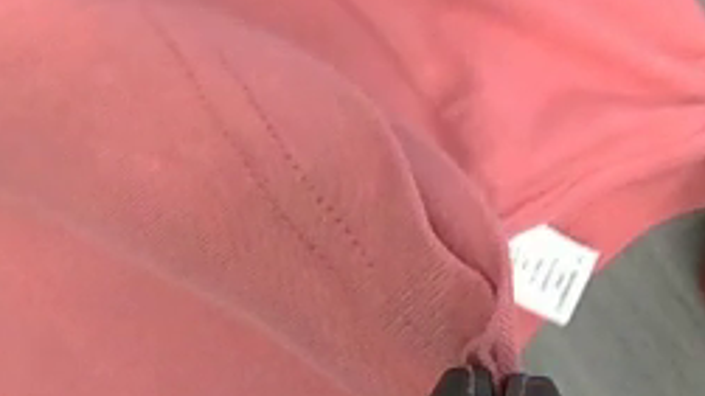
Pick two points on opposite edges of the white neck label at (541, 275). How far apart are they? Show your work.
Actual size ~ 2.6 cm
Edge pixels: (526, 306), (562, 234)
Size in pixels = sqrt((562 - 526)**2 + (306 - 234)**2) = 80 px
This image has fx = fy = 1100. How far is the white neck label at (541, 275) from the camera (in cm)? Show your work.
Distance = focal length * actual size / size in pixels = 1100 * 2.6 / 80 = 35.8 cm
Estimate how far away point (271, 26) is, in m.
0.306
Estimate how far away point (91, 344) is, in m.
0.241
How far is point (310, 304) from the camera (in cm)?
20.8
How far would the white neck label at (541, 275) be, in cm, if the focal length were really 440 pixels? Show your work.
Distance = focal length * actual size / size in pixels = 440 * 2.6 / 80 = 14.3 cm
